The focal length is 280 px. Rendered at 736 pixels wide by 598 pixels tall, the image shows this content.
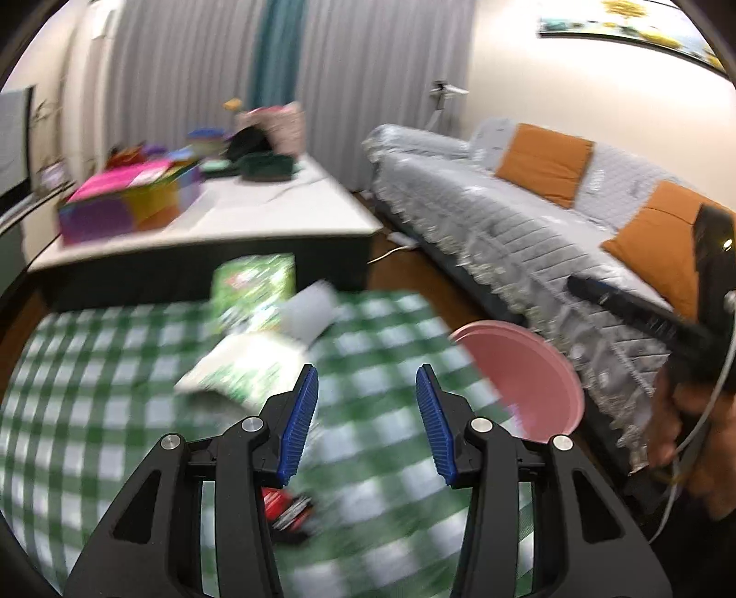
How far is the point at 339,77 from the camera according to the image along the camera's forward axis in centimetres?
163.2

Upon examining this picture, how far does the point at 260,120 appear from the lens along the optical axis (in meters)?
0.68

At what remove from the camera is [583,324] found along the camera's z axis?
0.55 m

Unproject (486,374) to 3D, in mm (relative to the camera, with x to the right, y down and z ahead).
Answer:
(231, 146, 506)

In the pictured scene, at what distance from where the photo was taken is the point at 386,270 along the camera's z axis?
117.5cm

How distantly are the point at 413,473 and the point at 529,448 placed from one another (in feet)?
0.59

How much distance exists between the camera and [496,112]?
160.2 centimetres

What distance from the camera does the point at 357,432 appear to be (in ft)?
0.80

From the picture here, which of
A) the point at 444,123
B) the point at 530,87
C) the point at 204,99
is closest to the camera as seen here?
the point at 530,87

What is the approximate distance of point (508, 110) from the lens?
58.19 inches

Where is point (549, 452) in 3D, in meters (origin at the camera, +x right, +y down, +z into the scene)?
(0.053, 0.044, 0.061)

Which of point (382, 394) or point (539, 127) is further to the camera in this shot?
point (539, 127)

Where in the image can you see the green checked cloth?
(91, 368)

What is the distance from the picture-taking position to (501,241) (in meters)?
0.80

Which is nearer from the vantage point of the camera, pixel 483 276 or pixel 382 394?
pixel 382 394

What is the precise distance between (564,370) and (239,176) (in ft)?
2.54

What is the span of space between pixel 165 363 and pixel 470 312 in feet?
3.13

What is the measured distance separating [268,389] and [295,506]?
0.10 meters
